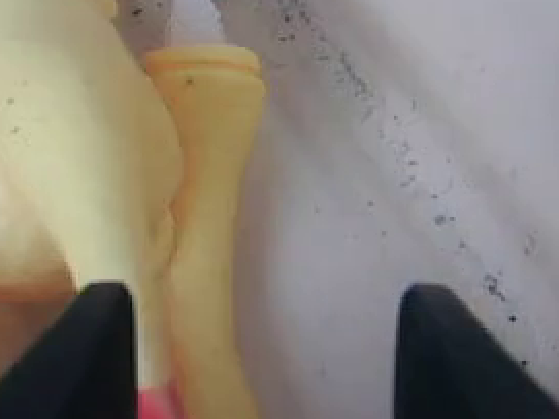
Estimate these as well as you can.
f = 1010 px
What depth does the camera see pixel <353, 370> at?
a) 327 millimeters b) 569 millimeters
a) 327 millimeters
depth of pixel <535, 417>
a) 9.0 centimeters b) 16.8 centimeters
a) 9.0 centimeters
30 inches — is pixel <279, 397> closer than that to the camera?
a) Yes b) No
a) Yes
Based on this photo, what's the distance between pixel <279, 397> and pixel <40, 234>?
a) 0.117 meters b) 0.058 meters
a) 0.117 meters
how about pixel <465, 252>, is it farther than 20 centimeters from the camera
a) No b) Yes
b) Yes
